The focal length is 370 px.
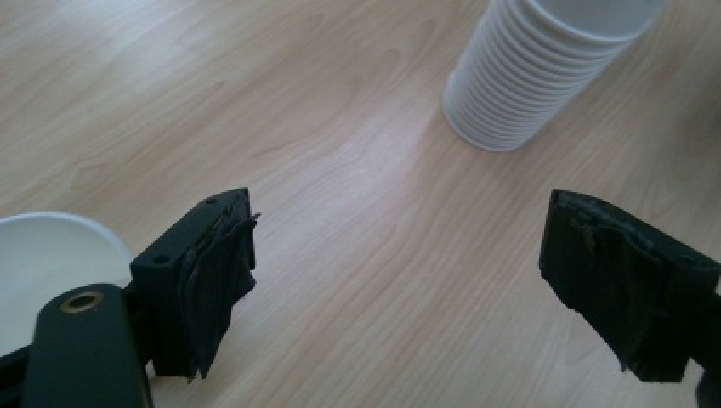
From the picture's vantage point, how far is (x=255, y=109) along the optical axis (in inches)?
9.79

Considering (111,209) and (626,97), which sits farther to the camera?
(626,97)

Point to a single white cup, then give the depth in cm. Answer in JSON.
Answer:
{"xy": [43, 272], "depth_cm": 14.2}

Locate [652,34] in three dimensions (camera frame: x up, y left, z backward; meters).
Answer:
(0.156, -0.268, -0.336)

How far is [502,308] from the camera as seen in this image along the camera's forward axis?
0.22m

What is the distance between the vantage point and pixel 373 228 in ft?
0.75

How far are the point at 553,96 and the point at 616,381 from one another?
170mm

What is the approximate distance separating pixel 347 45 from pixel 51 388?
0.28m

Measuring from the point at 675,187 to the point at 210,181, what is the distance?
331 mm

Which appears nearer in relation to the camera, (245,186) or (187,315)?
(187,315)

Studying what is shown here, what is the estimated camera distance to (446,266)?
226 millimetres

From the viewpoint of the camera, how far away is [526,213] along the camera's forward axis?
248mm

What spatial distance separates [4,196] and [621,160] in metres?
0.40

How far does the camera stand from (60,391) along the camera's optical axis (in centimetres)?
4.6

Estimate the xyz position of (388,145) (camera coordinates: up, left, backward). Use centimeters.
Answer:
(4.0, -1.9, -25.2)

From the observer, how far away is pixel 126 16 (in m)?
0.26

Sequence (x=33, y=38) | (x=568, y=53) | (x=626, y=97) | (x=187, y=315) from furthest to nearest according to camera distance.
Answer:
(x=626, y=97), (x=33, y=38), (x=568, y=53), (x=187, y=315)

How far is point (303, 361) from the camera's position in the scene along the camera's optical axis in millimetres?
195
